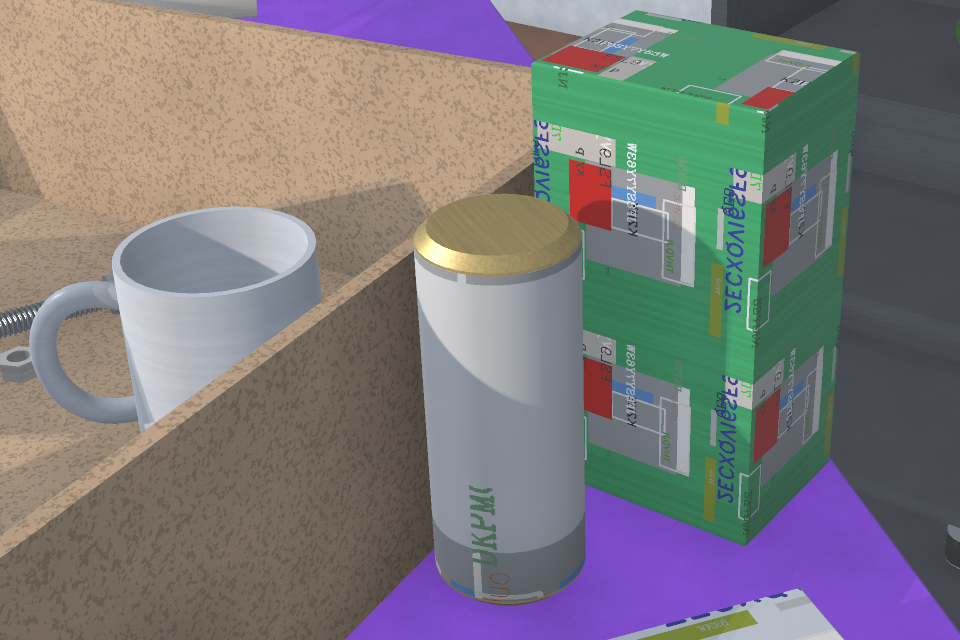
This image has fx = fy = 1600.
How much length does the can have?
About 13.9 cm

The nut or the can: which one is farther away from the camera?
The nut

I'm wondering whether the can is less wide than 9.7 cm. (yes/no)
Yes

